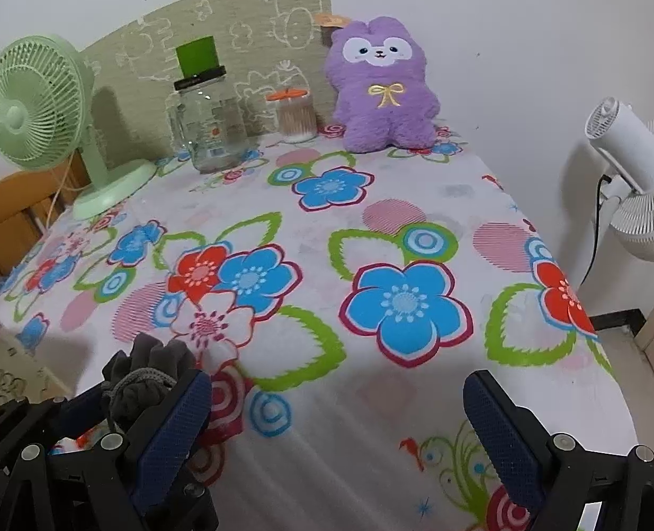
What depth does the camera see pixel (65, 330) at?
(A) 227 millimeters (B) 115 millimeters (C) 58 millimeters
(A)
depth of pixel (583, 258)
(A) 1234 millimeters (B) 2378 millimeters (C) 640 millimeters (D) 4584 millimeters
(C)
does pixel (436, 347) sit closer to the lens than pixel (482, 90) does
(A) Yes (B) No
(A)
Which is nearer to the camera, would you say: pixel (131, 78) or pixel (549, 321)?
(A) pixel (549, 321) (B) pixel (131, 78)
(A)
